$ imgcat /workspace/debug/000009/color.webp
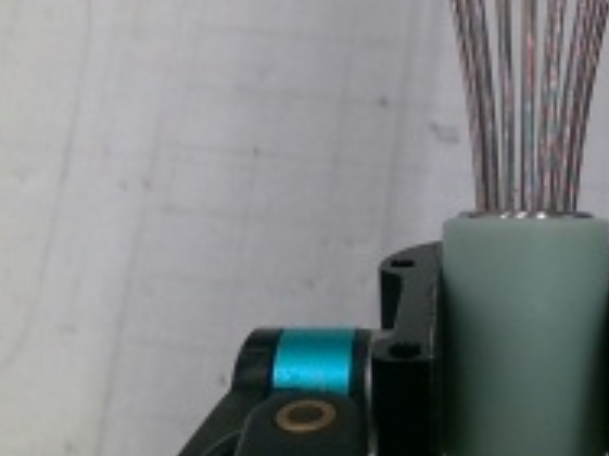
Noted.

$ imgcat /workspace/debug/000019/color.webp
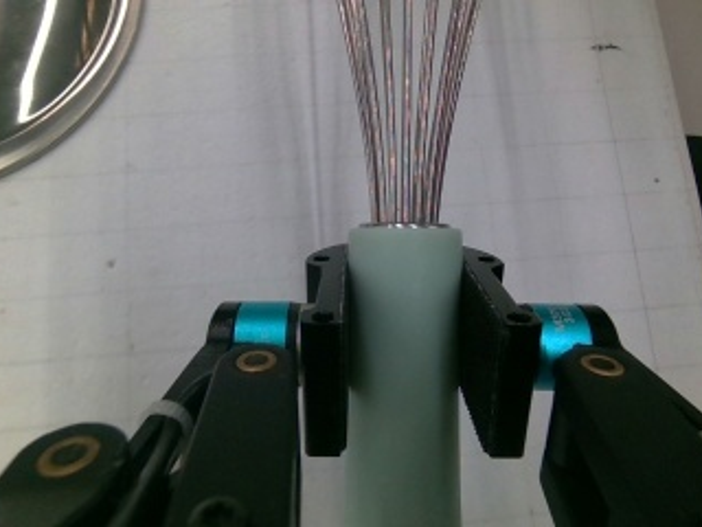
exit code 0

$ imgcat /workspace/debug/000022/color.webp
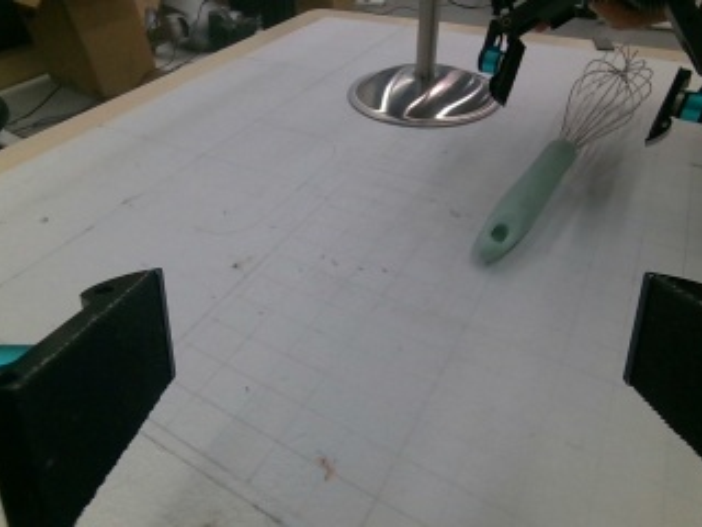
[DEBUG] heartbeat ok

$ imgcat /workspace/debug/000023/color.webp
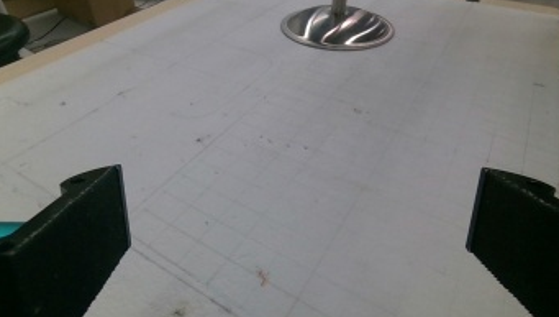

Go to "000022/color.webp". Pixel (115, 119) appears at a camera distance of 45.2 cm.
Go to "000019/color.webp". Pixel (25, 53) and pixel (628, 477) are 19.4 cm apart.
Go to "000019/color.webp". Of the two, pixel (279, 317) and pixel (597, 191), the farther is pixel (597, 191).
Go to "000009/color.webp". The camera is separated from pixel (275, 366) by 7.3 cm.
